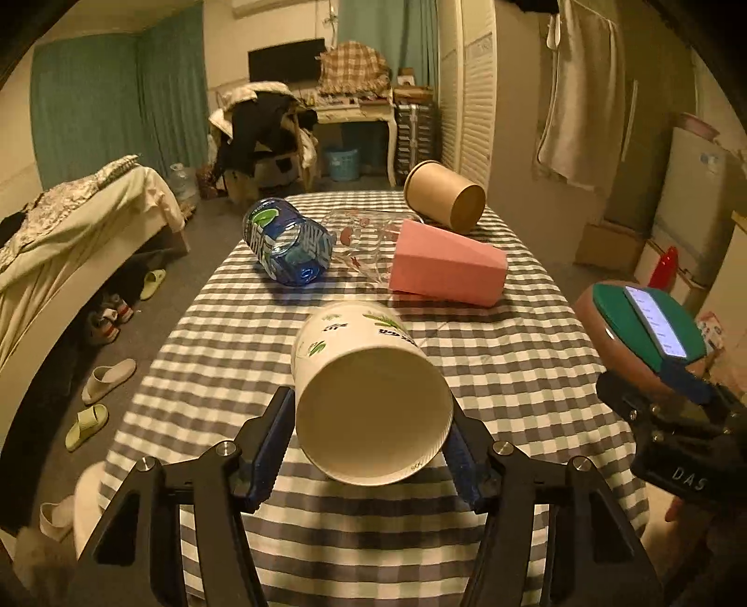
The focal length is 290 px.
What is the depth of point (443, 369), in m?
0.20
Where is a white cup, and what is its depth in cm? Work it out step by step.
Pixel: (368, 397)
Edge pixels: (295, 399), (448, 386)
Size in pixels = √((448 - 295)² + (399 - 386)²) = 154 px
Physical size ≈ 4.9 cm
Depth = focal length · physical size / size in pixels = 290 · 4.9 / 154 = 9.2 cm
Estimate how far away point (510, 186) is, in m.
1.08
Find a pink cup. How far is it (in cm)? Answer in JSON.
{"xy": [448, 264], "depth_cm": 22.0}
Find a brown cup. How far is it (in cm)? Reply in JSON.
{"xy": [443, 196], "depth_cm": 33.6}
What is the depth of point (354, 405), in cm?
8.8
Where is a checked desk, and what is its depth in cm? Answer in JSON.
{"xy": [513, 374], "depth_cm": 18.9}
